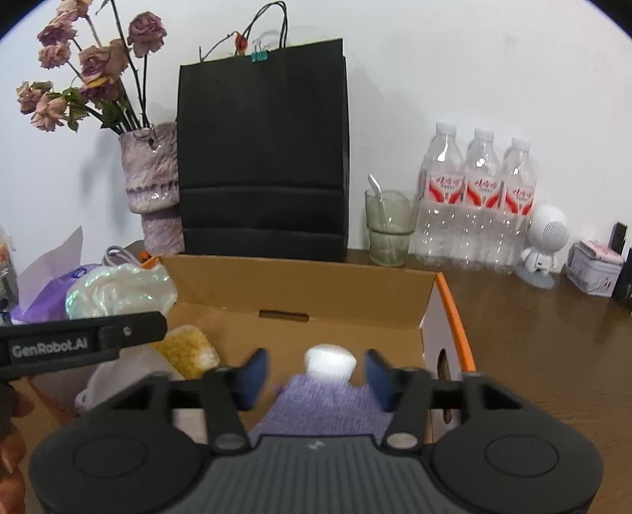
Please report the distance between the lens and the purple cloth near column 324, row 411. Measure in cm.
Its depth is about 19.5cm.
Which lies at a shorter distance from the camera: the white cap near column 330, row 362 or the spot at pixel column 422, row 392?
That's the spot at pixel column 422, row 392.
In terms of distance from the camera, does the spot at pixel column 353, row 154 exceed the spot at pixel column 167, row 318?
yes
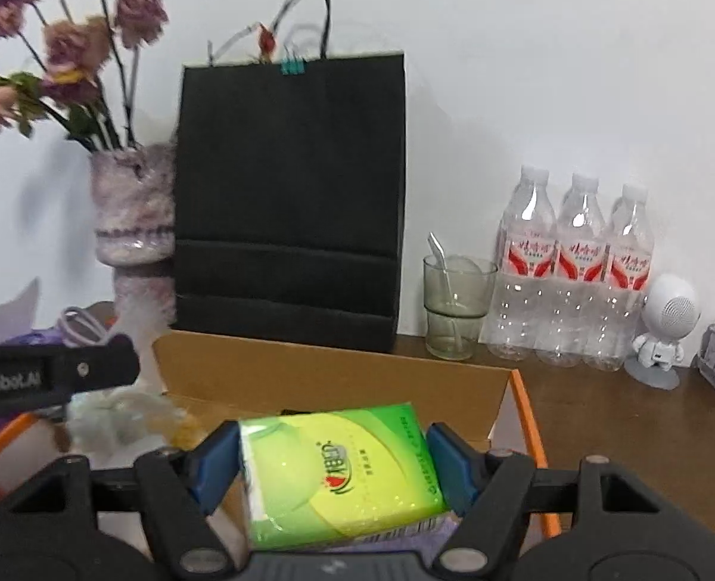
Please report the distance between the lens and the cardboard box near column 334, row 373. Measure in cm.
Its depth is about 36.1cm.
Which lies at a shorter distance from the camera: the spot at pixel column 0, row 310 or the green tissue pack near column 340, row 471?
That's the green tissue pack near column 340, row 471.
In terms of distance from the camera, does the spot at pixel column 307, row 29 exceed the spot at pixel column 11, row 440?
yes
